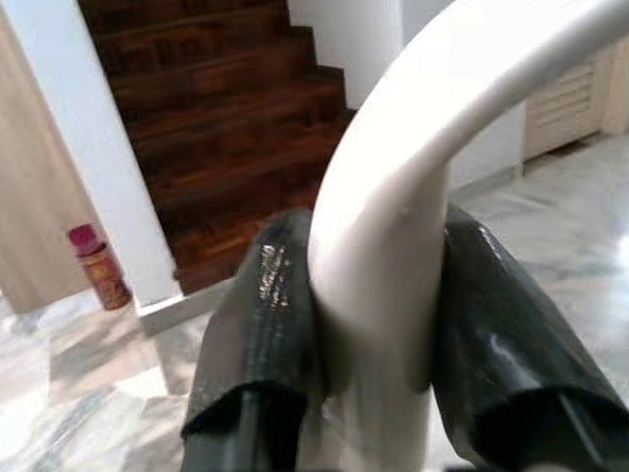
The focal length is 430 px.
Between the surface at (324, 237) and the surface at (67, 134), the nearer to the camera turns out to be the surface at (324, 237).
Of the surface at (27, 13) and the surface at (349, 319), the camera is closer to the surface at (349, 319).
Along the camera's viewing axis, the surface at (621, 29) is 7.7 centimeters out.
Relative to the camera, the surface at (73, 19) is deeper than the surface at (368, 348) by 88.5 centimeters.
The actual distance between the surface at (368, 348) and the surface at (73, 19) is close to 116.6 centimeters.
